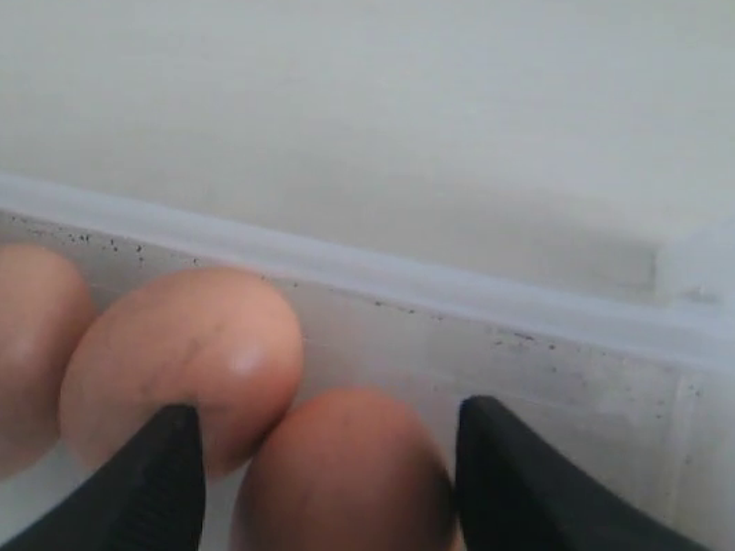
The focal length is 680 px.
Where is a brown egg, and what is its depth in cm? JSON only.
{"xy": [344, 526], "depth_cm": 10.7}
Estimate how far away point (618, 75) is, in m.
0.155
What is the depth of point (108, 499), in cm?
8.5
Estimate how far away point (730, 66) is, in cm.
14.9
